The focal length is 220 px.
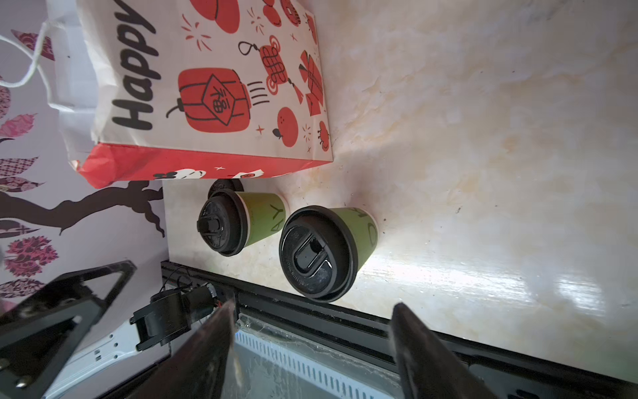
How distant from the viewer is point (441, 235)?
252mm

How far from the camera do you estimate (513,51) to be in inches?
8.22

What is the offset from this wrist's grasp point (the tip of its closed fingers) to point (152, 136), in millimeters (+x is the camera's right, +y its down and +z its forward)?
(-93, -80, 40)

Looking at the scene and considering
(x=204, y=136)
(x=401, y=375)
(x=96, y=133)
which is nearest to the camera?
(x=401, y=375)

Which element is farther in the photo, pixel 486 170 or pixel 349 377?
pixel 349 377

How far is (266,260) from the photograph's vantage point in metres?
0.430

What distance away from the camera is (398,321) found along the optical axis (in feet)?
0.289

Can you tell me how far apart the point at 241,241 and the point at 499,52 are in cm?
34.1

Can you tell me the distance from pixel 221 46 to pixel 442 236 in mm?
278

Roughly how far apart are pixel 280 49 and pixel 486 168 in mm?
242

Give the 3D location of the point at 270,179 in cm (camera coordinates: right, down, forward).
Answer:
(-7.3, -1.7, 41.1)

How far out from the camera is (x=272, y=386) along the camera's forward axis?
0.433 metres

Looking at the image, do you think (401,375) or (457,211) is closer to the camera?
(401,375)

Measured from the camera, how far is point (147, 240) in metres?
0.718

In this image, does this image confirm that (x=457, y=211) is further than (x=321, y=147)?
No

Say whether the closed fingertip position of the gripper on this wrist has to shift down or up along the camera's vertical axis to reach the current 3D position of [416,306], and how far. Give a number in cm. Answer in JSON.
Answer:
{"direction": "down", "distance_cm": 8.4}

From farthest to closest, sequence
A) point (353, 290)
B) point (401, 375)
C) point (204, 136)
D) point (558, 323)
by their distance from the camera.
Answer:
point (353, 290) → point (558, 323) → point (204, 136) → point (401, 375)

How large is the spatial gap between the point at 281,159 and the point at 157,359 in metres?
0.856

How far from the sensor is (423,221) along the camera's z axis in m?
0.263

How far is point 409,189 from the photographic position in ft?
0.885

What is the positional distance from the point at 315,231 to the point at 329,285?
4.6 cm

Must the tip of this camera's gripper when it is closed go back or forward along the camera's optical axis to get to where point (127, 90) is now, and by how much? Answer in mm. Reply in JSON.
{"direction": "forward", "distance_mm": 28}

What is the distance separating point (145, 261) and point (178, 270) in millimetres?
146

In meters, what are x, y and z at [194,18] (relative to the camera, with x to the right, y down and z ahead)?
(-0.082, -0.113, 0.159)

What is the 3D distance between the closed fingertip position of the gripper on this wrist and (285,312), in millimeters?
353

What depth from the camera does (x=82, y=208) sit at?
0.606 m

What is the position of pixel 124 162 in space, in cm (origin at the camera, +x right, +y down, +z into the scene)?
(-11.6, -1.6, 14.0)
